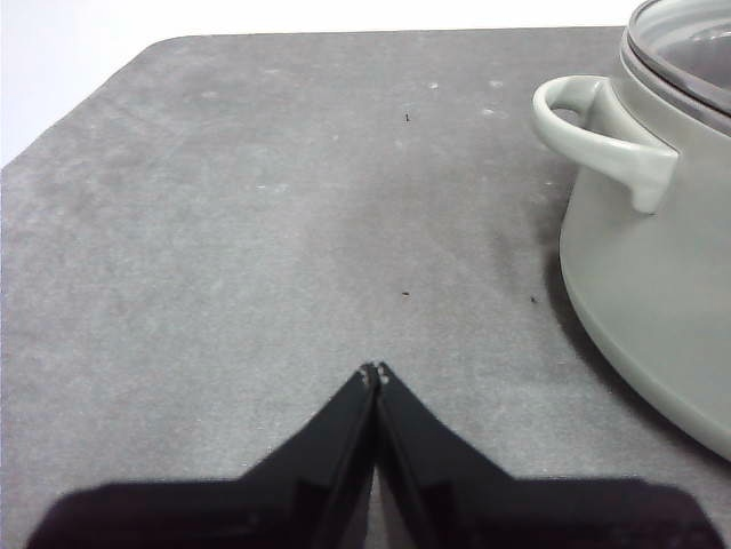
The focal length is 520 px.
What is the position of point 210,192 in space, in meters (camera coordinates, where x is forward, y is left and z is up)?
(0.399, 0.125, 0.063)

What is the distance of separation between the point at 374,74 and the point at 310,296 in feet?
1.21

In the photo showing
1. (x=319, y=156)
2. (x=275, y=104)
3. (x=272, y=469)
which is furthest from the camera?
(x=275, y=104)

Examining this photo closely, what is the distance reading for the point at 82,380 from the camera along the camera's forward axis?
0.26 meters

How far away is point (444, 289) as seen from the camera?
30.5 cm

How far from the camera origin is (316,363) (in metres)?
0.27

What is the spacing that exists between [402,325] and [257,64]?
46.6 centimetres

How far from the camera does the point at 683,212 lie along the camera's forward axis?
7.18 inches

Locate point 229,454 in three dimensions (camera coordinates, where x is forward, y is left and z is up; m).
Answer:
(0.230, 0.064, -0.079)

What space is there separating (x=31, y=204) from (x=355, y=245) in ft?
0.84

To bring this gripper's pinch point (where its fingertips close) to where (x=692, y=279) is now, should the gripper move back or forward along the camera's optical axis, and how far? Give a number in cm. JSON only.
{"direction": "forward", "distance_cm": 5.3}

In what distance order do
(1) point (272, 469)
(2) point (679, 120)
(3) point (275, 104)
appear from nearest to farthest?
(1) point (272, 469)
(2) point (679, 120)
(3) point (275, 104)

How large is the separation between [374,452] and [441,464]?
38 mm

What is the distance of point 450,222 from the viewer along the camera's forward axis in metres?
0.36

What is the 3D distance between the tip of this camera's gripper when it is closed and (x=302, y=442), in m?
0.04

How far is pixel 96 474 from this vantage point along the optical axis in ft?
0.74

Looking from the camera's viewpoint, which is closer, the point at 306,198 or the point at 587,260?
the point at 587,260

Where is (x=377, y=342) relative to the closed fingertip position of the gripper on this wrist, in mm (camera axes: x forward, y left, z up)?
(144, -2, -9)

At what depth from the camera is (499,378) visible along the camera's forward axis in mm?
256

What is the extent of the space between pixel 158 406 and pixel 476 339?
0.16 meters

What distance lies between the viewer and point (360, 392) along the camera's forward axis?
0.11 metres

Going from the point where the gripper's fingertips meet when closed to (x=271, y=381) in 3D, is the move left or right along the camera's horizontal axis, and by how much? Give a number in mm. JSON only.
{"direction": "left", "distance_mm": 51}

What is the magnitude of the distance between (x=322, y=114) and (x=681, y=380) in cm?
39.7

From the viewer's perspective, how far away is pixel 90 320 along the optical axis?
0.973 feet

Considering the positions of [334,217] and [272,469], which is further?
[334,217]

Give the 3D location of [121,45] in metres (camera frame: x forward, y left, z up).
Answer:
(0.728, 0.352, 0.321)

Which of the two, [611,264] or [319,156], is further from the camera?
[319,156]
